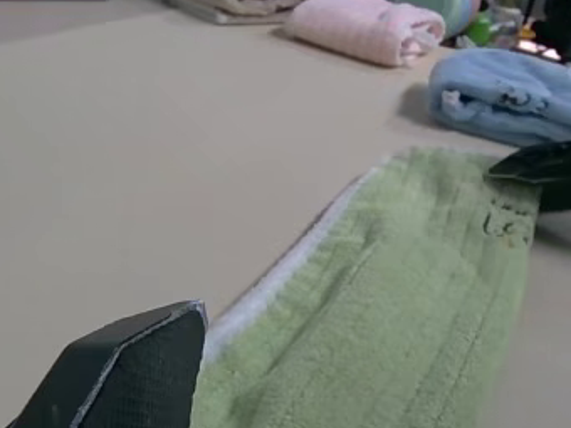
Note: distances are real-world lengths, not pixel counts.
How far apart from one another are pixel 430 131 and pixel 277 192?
0.671 feet

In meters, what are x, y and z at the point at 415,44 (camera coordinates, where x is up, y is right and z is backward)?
(0.184, 0.142, -0.722)

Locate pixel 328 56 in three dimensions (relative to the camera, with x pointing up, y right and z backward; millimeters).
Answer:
(162, 45, -695)

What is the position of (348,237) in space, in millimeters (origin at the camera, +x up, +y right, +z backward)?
(-12, 33, -340)

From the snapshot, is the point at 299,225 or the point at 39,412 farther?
the point at 299,225

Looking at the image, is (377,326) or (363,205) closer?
(377,326)

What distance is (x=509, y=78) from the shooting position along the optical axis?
573 millimetres

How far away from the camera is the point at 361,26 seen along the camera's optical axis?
2.259ft

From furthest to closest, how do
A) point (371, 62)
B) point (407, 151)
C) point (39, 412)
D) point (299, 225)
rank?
point (371, 62), point (407, 151), point (299, 225), point (39, 412)

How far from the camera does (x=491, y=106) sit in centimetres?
54.3

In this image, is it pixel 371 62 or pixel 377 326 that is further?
pixel 371 62

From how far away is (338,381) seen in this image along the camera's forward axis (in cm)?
24.1

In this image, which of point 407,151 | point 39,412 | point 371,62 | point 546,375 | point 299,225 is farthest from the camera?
point 371,62

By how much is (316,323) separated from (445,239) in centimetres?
11.5

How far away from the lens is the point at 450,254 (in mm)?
341

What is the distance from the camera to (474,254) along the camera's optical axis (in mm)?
344

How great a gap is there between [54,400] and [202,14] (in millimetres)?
704

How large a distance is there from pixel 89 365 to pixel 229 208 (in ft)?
0.925

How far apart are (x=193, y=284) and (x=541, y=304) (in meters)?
0.168

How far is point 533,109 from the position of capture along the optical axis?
0.530 meters

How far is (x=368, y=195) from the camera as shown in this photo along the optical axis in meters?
0.384

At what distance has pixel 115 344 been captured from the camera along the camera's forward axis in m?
0.078

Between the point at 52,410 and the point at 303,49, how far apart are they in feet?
2.164
